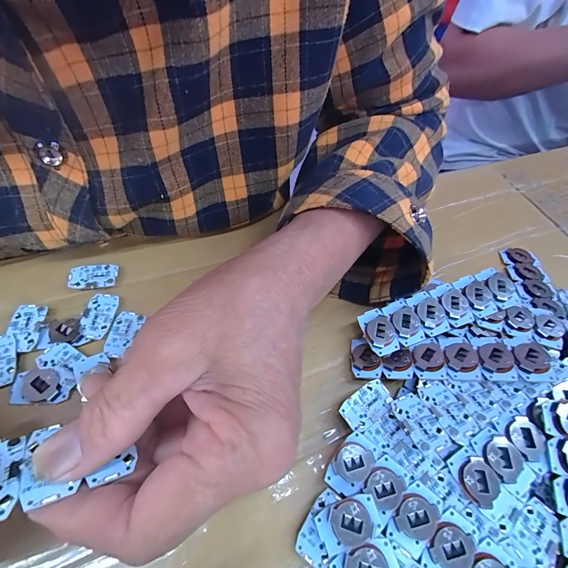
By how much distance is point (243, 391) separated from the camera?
0.099 meters

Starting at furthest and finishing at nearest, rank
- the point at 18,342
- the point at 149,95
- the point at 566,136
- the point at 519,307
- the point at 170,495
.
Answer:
the point at 566,136 > the point at 519,307 > the point at 18,342 > the point at 149,95 > the point at 170,495

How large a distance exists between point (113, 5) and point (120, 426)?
0.573 ft

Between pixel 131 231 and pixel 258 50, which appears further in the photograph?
pixel 131 231

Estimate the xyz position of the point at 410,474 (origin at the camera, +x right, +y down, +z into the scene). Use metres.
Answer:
(0.066, 0.099, 0.156)

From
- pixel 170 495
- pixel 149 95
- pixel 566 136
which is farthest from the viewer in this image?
pixel 566 136

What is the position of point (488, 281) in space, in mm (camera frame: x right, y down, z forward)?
(142, -1, 208)

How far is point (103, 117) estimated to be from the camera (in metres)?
0.165

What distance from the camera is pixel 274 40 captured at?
0.539 feet

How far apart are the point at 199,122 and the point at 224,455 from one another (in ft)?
0.568

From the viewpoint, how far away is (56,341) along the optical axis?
179 mm

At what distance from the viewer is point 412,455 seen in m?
0.160

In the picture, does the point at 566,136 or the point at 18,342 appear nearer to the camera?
the point at 18,342

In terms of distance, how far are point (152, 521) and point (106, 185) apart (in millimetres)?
175

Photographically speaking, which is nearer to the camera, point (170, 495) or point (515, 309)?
point (170, 495)

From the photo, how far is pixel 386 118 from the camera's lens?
219 millimetres

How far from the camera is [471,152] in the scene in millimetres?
736

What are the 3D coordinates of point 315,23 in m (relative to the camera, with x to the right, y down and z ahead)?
(0.017, -0.136, 0.156)

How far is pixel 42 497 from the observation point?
4.02 inches

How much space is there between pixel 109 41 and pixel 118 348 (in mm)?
160

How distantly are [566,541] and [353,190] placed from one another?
20.4 cm

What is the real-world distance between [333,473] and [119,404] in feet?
0.371

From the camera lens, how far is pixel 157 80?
0.496ft
